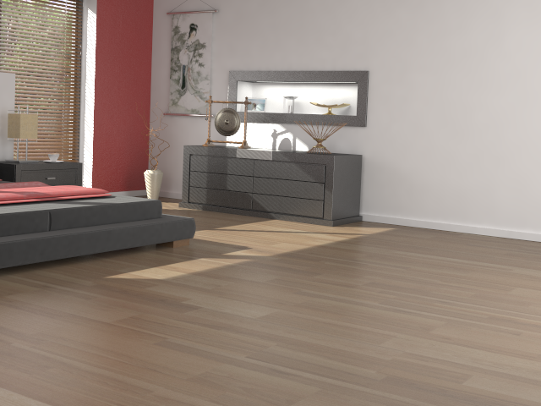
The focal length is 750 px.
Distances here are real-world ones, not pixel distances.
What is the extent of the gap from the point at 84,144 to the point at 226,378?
222 inches

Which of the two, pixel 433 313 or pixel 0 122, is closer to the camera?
pixel 433 313

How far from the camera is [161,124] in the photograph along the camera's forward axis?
823cm

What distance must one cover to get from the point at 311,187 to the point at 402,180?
828mm

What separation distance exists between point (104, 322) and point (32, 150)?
4.55m

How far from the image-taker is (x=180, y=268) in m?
4.38

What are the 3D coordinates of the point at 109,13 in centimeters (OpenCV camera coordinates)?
(-165, -194, 770)

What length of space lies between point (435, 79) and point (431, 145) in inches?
22.8

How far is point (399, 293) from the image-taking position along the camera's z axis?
3.93m

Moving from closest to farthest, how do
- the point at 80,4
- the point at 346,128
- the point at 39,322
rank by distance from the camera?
the point at 39,322 → the point at 346,128 → the point at 80,4

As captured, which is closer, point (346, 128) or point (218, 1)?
point (346, 128)

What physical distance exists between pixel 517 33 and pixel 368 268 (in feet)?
8.66

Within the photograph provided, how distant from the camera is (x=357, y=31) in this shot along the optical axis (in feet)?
22.2

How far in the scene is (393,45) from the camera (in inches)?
259

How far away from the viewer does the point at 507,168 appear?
19.9 ft

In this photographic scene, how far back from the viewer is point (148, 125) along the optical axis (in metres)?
8.32

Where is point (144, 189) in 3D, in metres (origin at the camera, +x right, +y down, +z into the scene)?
(-1.38, -0.15, 8.37)

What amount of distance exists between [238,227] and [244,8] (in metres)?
2.52

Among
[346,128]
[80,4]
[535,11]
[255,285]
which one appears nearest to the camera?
[255,285]

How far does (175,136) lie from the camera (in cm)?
812

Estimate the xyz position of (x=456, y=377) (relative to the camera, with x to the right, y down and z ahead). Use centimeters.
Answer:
(65, 61, 262)

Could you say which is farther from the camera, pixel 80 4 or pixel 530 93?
pixel 80 4

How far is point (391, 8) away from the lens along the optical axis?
258 inches
